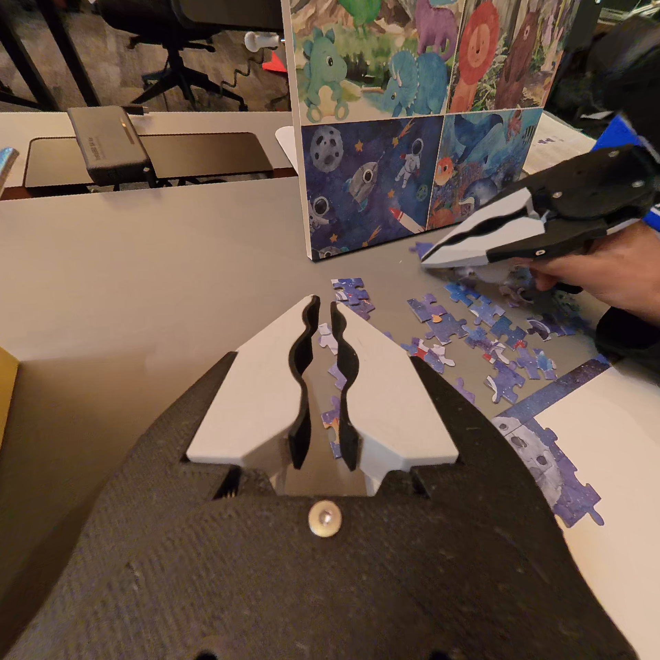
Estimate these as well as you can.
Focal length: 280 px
- nearer the camera, the surface at (181, 139) or the surface at (513, 468): the surface at (513, 468)
- farther one between the surface at (34, 327) and the surface at (59, 19): the surface at (59, 19)
- distance from the surface at (34, 327) to the surface at (33, 421): 7.4 centimetres
- the surface at (243, 380) depth value: 8.5 centimetres
